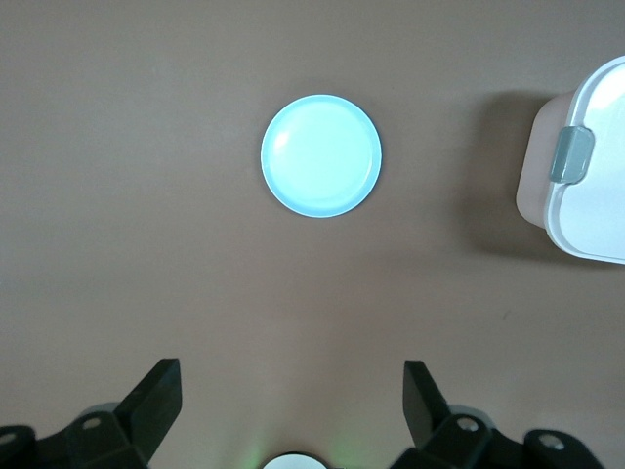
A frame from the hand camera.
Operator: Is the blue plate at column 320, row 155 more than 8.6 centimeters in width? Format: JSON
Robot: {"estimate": true}
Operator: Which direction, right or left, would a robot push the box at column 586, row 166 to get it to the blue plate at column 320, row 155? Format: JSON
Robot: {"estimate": "left"}
